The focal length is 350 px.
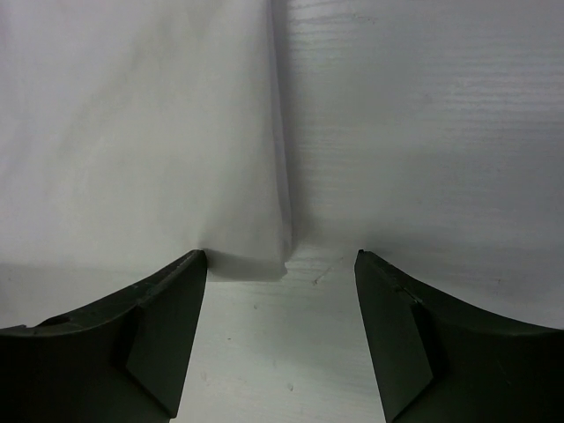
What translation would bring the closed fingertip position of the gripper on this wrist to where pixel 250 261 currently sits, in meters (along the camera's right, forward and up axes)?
(-0.013, 0.009, -0.003)

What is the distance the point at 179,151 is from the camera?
151 mm

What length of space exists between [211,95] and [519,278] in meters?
0.14

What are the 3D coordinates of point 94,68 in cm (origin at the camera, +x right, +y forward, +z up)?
(-8.3, 15.4, 6.4)

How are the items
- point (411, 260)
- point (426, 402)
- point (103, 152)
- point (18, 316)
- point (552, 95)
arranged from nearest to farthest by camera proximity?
point (426, 402)
point (552, 95)
point (411, 260)
point (103, 152)
point (18, 316)

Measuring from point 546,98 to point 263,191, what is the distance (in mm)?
104

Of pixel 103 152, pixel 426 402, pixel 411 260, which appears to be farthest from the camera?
pixel 103 152

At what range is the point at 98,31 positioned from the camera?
0.489 ft

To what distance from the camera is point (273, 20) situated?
13.0cm

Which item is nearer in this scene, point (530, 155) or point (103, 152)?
point (530, 155)

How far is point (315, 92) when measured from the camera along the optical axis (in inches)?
5.20

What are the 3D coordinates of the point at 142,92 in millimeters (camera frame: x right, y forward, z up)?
(-60, 151, 51)

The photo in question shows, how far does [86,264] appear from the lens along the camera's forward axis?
7.48 inches

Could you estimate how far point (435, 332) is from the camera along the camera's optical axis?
0.07 metres

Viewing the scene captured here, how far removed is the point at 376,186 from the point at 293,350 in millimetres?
91

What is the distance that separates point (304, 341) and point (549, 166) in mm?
122

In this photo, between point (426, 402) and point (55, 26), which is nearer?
point (426, 402)

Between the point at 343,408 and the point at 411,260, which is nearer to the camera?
the point at 411,260

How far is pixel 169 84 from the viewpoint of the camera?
5.73 inches

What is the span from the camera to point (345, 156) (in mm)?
134

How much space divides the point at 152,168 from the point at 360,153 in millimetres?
92

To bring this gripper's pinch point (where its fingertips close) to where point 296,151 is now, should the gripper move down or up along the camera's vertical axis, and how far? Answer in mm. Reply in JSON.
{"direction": "up", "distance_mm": 44}

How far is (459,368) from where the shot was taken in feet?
0.20

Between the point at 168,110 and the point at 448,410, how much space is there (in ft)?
0.46

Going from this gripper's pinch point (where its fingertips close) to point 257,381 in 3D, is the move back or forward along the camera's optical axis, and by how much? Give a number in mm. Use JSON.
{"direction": "forward", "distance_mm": 34}

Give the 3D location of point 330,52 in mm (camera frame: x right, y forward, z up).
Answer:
(19, 128, 58)

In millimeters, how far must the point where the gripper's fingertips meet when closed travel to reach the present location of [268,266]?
11
